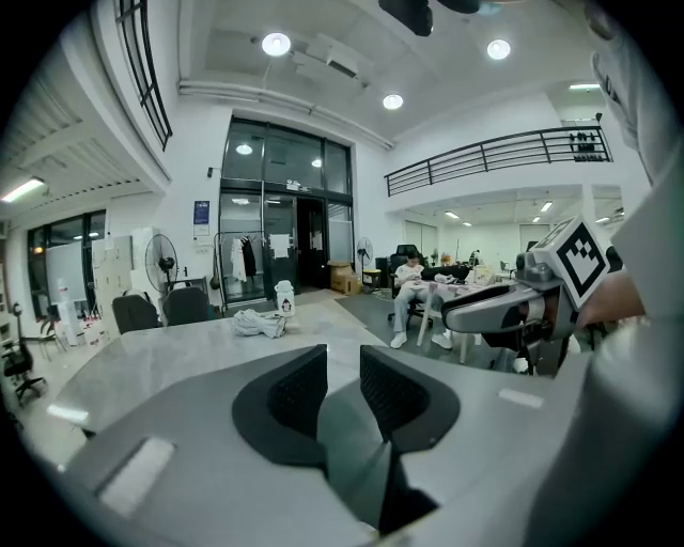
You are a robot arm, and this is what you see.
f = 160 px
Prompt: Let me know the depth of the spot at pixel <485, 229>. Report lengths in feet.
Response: The depth of the spot at pixel <485, 229> is 17.2 feet.

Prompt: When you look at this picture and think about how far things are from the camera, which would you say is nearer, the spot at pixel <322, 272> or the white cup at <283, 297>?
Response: For the spot at pixel <322, 272> versus the white cup at <283, 297>, closer to the camera is the white cup at <283, 297>.

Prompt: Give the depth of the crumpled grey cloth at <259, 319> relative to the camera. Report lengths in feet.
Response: From the lens, the crumpled grey cloth at <259, 319> is about 1.9 feet away.

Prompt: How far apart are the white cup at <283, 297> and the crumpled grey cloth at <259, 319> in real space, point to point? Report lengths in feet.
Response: Taking depth into account, the white cup at <283, 297> and the crumpled grey cloth at <259, 319> are 0.6 feet apart.

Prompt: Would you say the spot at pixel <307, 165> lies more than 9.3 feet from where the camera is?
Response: Yes

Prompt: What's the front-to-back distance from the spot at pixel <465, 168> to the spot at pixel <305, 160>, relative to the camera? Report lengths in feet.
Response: Relative to the camera, the spot at pixel <305, 160> is deeper than the spot at pixel <465, 168> by 2.7 feet.

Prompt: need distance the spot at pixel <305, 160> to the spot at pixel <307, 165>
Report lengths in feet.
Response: The distance of the spot at pixel <305, 160> from the spot at pixel <307, 165> is about 0.4 feet.

